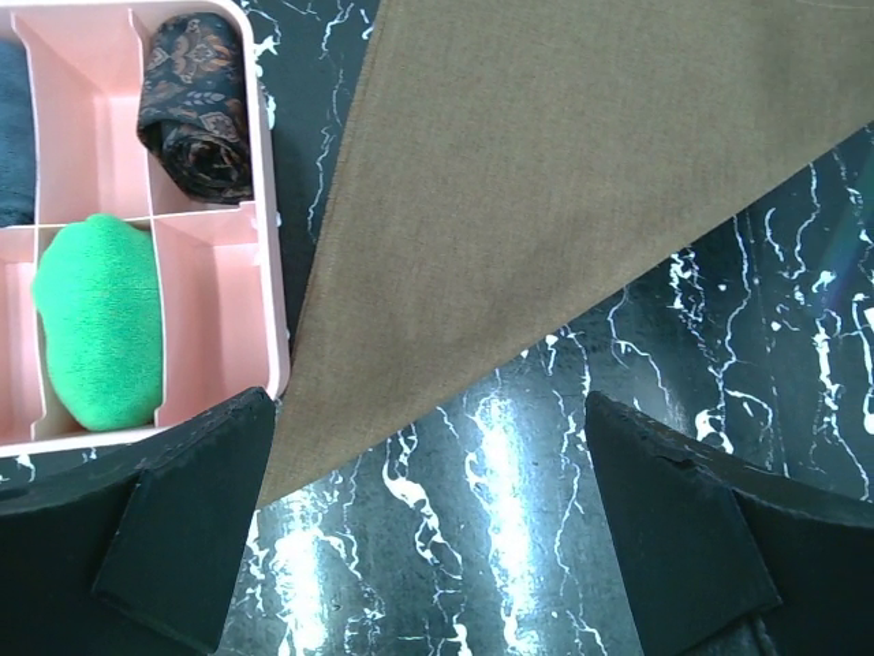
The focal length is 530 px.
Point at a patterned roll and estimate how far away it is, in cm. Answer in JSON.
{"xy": [198, 103], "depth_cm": 27.3}
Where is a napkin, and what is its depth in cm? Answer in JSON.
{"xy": [546, 205], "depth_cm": 37.6}
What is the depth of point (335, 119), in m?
0.37
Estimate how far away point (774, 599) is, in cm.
6.9
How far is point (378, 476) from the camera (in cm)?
35.2
